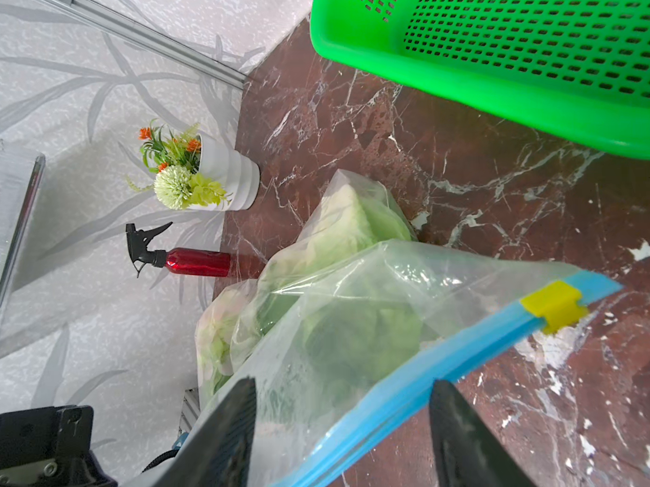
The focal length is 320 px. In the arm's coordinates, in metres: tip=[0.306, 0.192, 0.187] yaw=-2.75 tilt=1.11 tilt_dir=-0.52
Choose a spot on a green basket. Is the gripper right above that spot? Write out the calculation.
Green basket: at (623, 39)
Spot straight below the gripper: (558, 358)
Gap right in the image: about 0.073 m
Gap up in the image: about 0.179 m
Image right, in the arm's axes = (cos(yaw), sin(yaw)) = (cos(-2.75), sin(-2.75)) = (-0.924, -0.382)
Image up, in the arm's axes = (-sin(yaw), cos(yaw)) = (0.382, -0.924)
Move = gap right * image right + gap up * image up = 0.073 * (-0.924, -0.382) + 0.179 * (0.382, -0.924) = (0.001, -0.193) m
New position = tip + move = (0.306, 0.192) + (0.001, -0.193) = (0.307, -0.001) m
Distance to move = sqrt(0.001^2 + (-0.193)^2) = 0.193 m
Lined up (within 0.02 m)? 0.193 >= 0.02, so no
